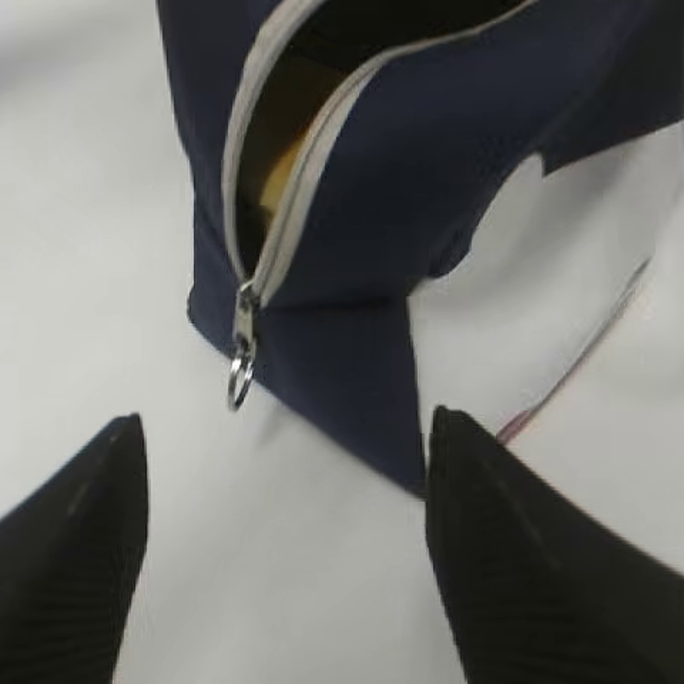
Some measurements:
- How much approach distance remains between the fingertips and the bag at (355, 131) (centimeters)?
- 7.0 centimeters.
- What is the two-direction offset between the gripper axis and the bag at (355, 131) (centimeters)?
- 1.8 centimeters to the right / 4.4 centimeters up.
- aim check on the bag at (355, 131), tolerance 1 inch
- No.
